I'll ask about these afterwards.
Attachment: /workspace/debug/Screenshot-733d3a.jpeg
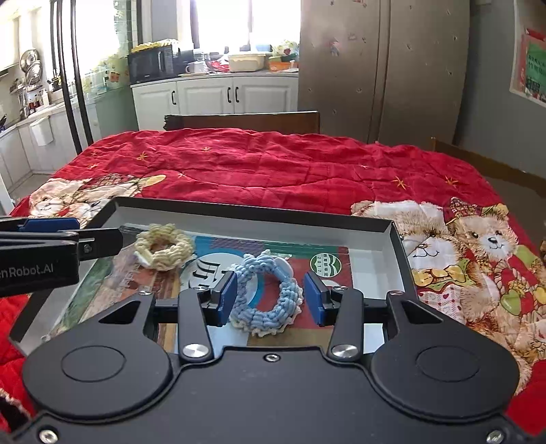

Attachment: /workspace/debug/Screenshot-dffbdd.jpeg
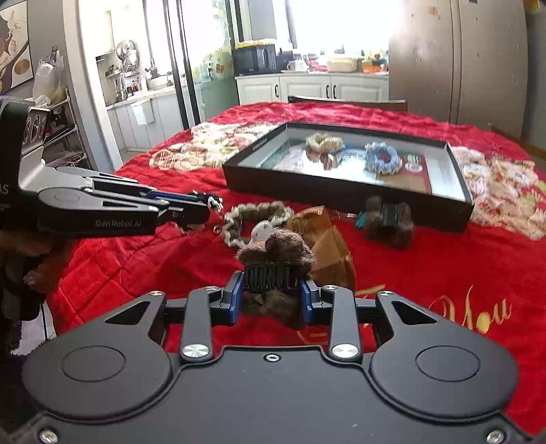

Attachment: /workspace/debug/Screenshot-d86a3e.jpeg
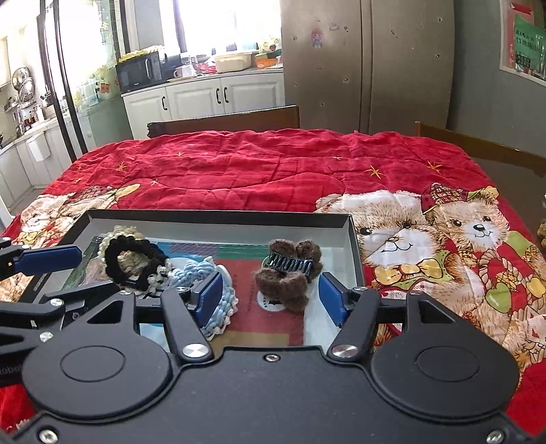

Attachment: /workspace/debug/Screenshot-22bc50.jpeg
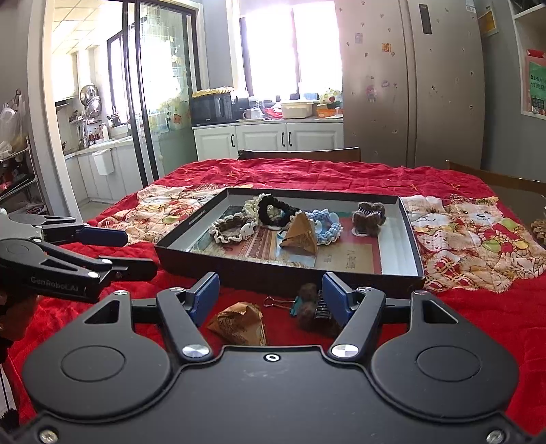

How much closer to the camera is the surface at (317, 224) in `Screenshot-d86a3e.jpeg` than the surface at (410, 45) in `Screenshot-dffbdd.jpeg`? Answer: 79 cm
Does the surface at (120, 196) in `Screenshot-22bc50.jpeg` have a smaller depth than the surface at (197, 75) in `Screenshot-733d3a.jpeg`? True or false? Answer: false
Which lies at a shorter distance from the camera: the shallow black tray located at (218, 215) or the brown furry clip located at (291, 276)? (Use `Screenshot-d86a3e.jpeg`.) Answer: the brown furry clip
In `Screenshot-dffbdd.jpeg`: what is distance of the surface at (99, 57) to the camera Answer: 265 cm
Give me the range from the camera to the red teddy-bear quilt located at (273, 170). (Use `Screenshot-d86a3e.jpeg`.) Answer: 37 cm
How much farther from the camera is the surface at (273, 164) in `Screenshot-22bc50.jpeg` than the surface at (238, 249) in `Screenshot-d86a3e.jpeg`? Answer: 48 cm
